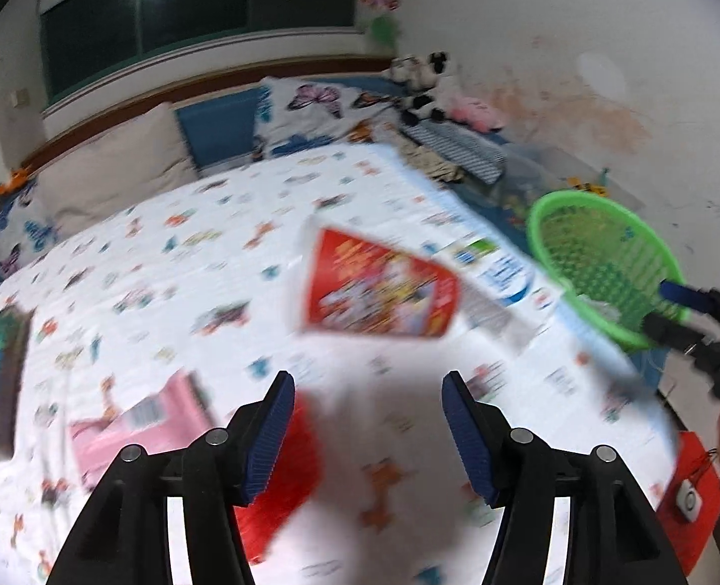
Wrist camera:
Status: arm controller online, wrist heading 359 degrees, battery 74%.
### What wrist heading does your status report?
My status reports a wrist heading of 359 degrees.

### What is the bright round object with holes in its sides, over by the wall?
It's a green plastic basket.

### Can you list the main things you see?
I see a red paper cup, a pink packet, a fuzzy red object, a white and blue packet, a green basket, pillows and some stuffed toys.

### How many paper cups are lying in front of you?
There is one paper cup.

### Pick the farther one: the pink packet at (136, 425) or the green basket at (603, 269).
The green basket

